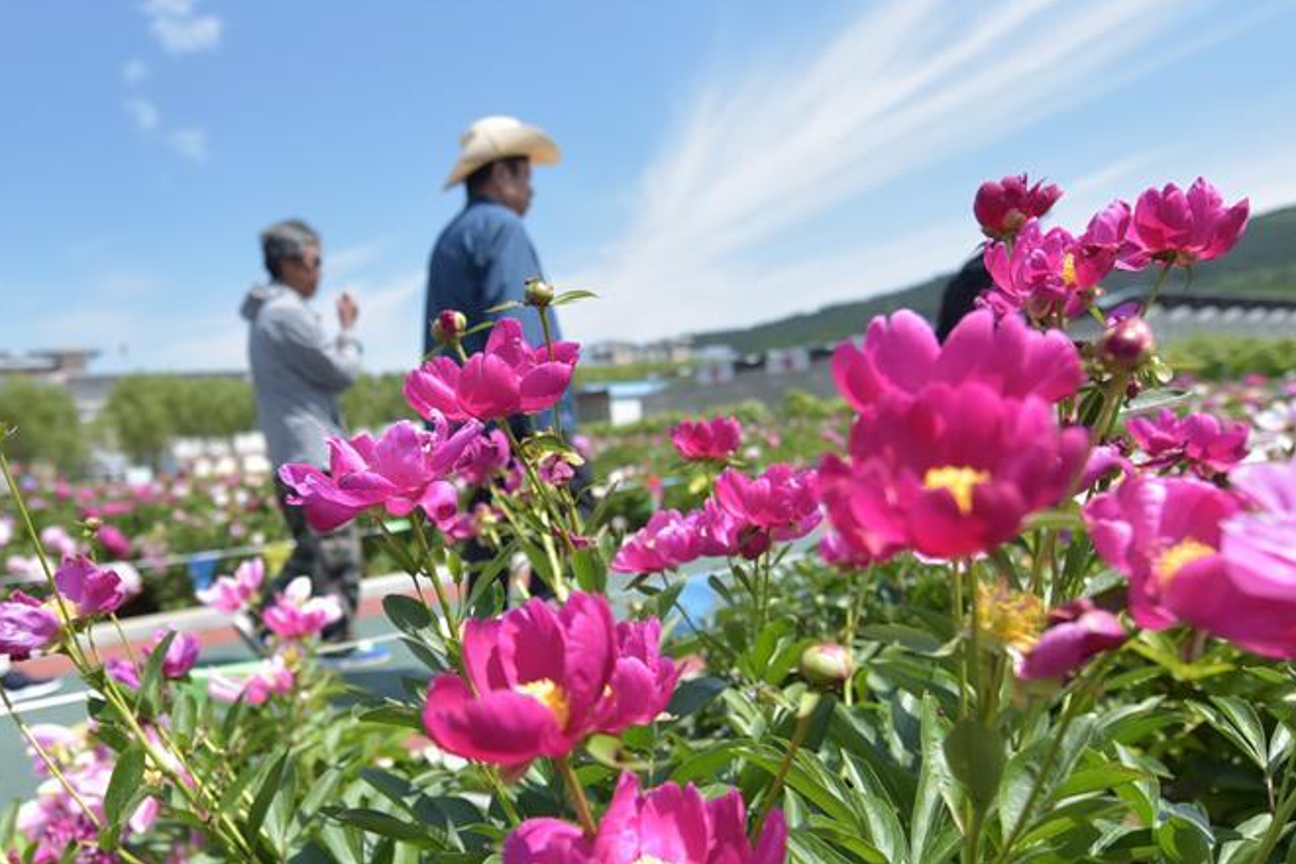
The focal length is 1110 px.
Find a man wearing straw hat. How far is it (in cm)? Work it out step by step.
Location: (491, 234)
Endpoints: (495, 116), (535, 423)
Size in the image = sqrt((535 - 495)^2 + (423 - 116)^2) = 310 px
Physical size ≈ 93.0 cm
Depth = focal length * physical size / size in the image = 1110 * 93.0 / 310 = 333.0 cm
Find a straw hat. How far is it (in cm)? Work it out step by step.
Location: (501, 146)
Endpoints: (456, 160), (548, 136)
Size in the image = sqrt((548 - 456)^2 + (160 - 136)^2) = 95 px
Physical size ≈ 29.7 cm
Depth = focal length * physical size / size in the image = 1110 * 29.7 / 95 = 347.0 cm
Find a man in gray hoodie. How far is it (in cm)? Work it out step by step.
Location: (303, 403)
Endpoints: (283, 222), (326, 639)
Size in the image = sqrt((326 - 283)^2 + (639 - 222)^2) = 419 px
Physical size ≈ 149.8 cm
Depth = focal length * physical size / size in the image = 1110 * 149.8 / 419 = 396.8 cm
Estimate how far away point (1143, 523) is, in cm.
107.7
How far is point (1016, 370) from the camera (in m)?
1.092
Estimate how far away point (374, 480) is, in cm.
137.4
